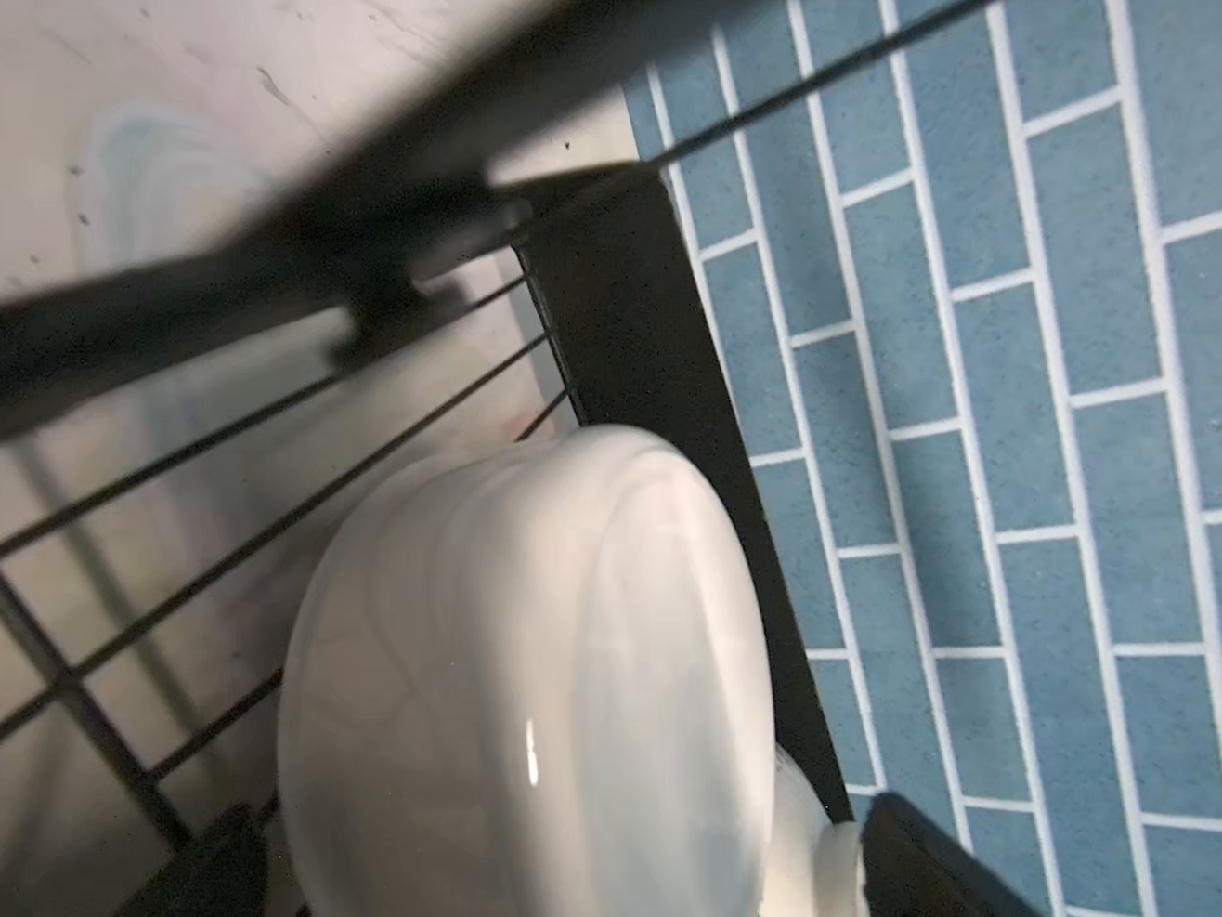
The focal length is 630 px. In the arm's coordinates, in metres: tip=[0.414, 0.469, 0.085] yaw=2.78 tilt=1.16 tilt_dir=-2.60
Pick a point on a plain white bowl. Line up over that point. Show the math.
Plain white bowl: at (516, 691)
Going straight down, the gripper lands at: (547, 832)
Error right in the picture ≈ -0.014 m
Error up in the picture ≈ 0.018 m
Picture right, in the arm's axes = (cos(yaw), sin(yaw)) = (cos(2.78), sin(2.78)) = (-0.935, 0.354)
Picture up, in the arm's axes = (-sin(yaw), cos(yaw)) = (-0.354, -0.935)
Move = error right × picture right + error up × picture up = -0.014 × (-0.935, 0.354) + 0.018 × (-0.354, -0.935) = (0.007, -0.022) m
Target = tip + move = (0.414, 0.469) + (0.007, -0.022) = (0.421, 0.447) m
Length of the move = √(0.007² + (-0.022)²) = 0.023 m
Lined up before moving (within 0.02 m)? 0.023 ≥ 0.02, so no
